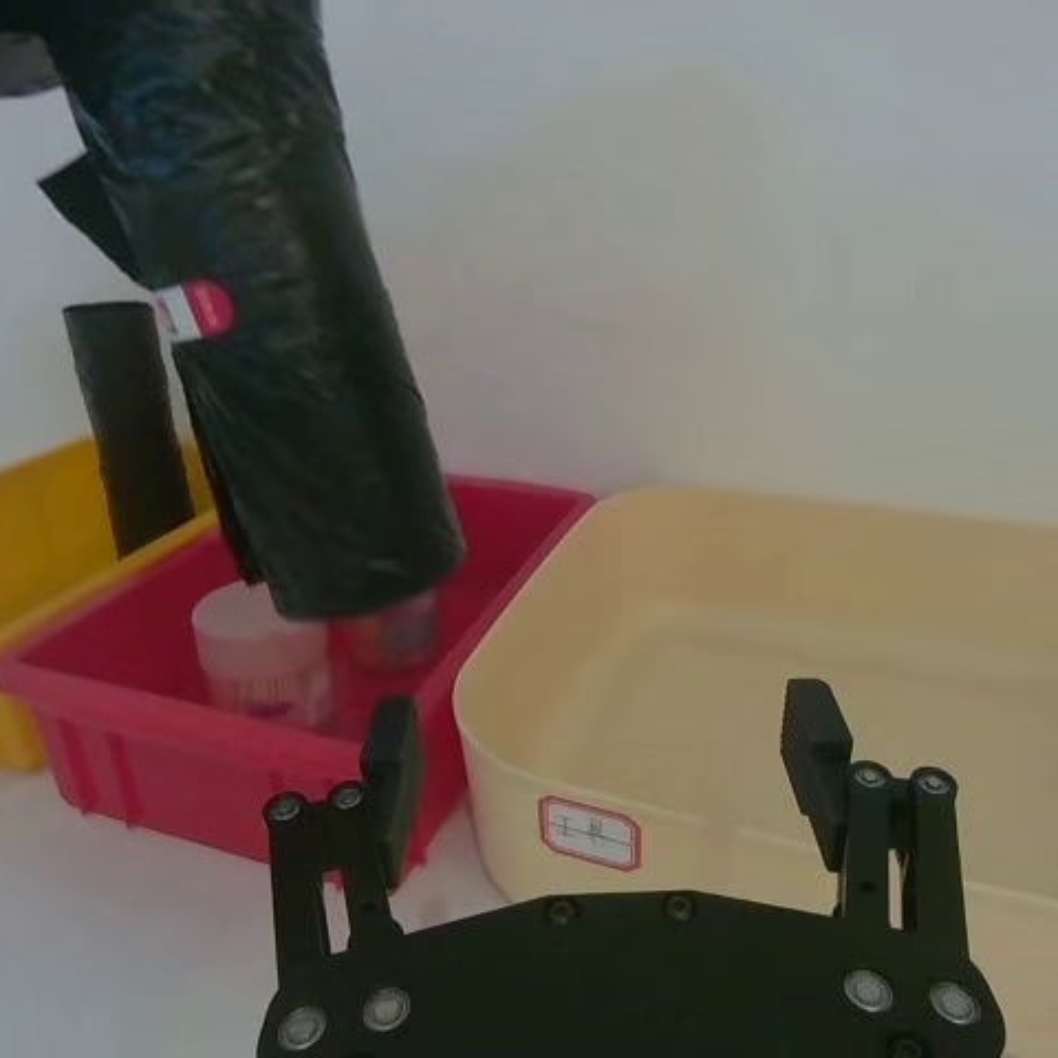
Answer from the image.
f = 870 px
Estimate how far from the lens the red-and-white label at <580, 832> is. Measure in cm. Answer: ~25.9 cm
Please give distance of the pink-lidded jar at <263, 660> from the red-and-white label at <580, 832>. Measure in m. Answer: ~0.142 m
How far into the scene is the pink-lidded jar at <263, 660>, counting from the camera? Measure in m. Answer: ~0.326 m
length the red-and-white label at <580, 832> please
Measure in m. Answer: ~0.031 m
